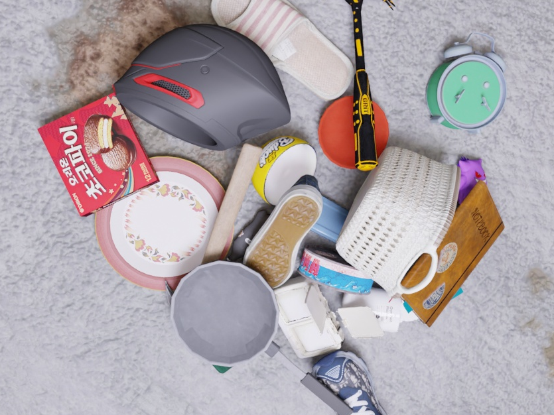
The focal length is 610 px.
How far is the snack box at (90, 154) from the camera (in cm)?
97.1
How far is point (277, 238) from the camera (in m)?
0.965
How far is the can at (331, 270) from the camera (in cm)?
102.9
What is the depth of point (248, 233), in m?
1.028
